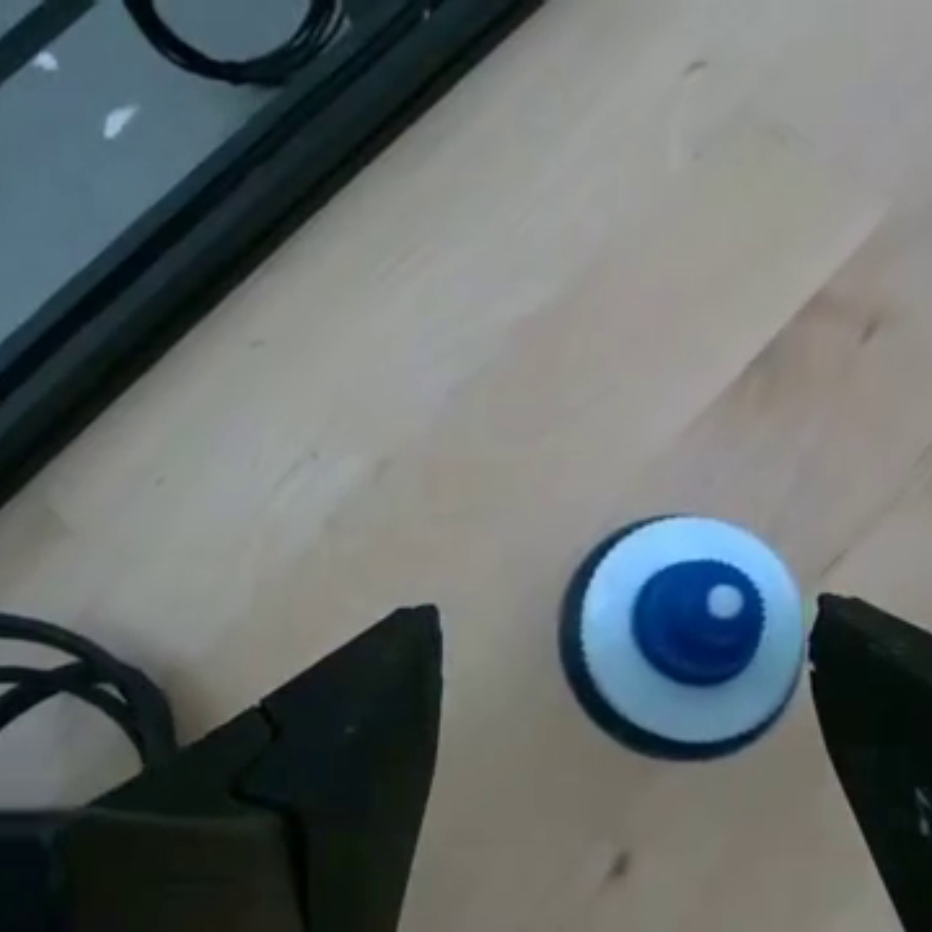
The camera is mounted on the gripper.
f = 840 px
Laterally, the blue-topped bottle lies away from the gripper tips by 0.6 cm right.
